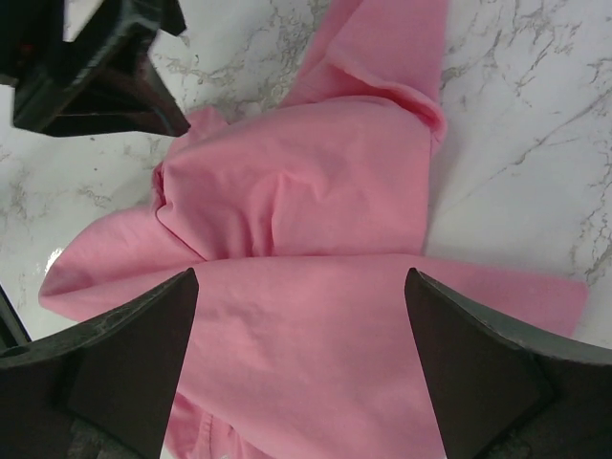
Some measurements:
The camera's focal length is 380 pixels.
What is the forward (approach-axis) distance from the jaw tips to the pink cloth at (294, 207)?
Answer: 10.0 centimeters
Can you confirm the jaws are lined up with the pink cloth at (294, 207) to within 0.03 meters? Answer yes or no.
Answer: No
